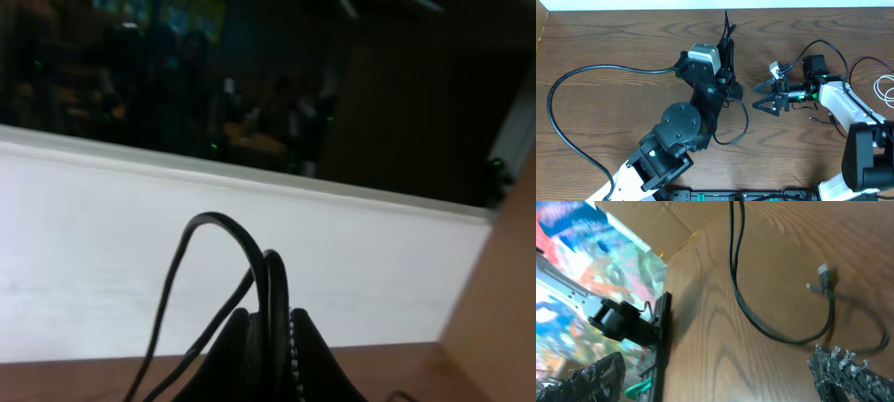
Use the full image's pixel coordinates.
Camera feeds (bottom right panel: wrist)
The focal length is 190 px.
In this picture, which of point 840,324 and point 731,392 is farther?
point 731,392

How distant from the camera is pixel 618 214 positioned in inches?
31.79

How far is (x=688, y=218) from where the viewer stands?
33.60 inches

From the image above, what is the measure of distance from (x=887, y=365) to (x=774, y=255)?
0.271m

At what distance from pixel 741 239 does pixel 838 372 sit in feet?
1.667

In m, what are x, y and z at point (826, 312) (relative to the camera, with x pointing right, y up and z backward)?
(0.148, -0.014, -0.248)

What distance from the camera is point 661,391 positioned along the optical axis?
387mm

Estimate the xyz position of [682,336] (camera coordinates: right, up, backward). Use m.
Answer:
(-0.079, -0.087, -0.456)

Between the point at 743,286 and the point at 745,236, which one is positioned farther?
the point at 745,236

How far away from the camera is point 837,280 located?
26.4 cm

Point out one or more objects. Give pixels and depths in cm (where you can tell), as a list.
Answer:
- cardboard wall (645,214): 82.1 cm
- black cable (744,307)

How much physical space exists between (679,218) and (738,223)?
1.174 feet

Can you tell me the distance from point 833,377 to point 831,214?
37.4cm

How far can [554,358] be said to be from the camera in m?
1.317

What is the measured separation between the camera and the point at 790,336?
0.262 m

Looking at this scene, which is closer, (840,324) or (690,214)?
(840,324)

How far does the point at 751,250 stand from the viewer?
46.7cm

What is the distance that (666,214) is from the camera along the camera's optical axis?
2.721ft
